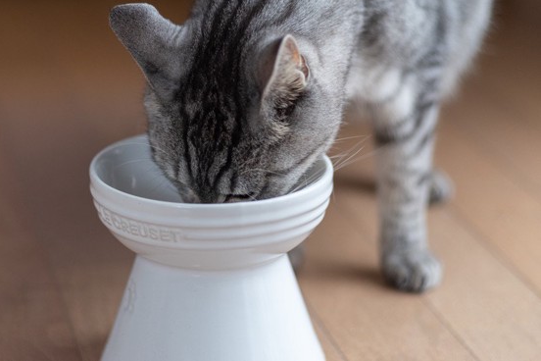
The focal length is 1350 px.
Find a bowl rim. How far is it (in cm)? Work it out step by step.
Position in the image: (206, 206)
Opposite edges: (90, 180), (331, 184)
Apparent size = sqrt((331 - 90)**2 + (184 - 180)**2) = 241 px
Actual size ~ 13.5 cm
Depth = focal length * actual size / apparent size = 1350 * 13.5 / 241 = 75.6 cm
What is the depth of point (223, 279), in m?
0.77
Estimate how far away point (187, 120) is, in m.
0.77
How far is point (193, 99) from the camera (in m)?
0.77
